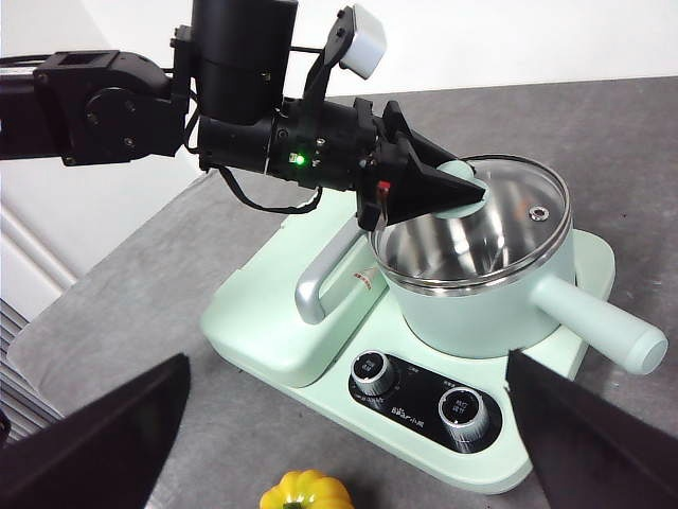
Operator: how far is the silver handle at x=307, y=294 away from the gripper tips
I need it in centimetres. Number only.
Robot: 30.4
Operator: Question for the scene: gripper goes 40 centimetres ahead in its facing direction — is the mint-green steamer pot at x=481, y=278 still beyond it? Answer yes or no.
Robot: No.
Operator: How far to the side of the end effector does the mint-green steamer pot at x=481, y=278 lie, in centimetres? Number only. Use signs: + is right.
Robot: 9.2
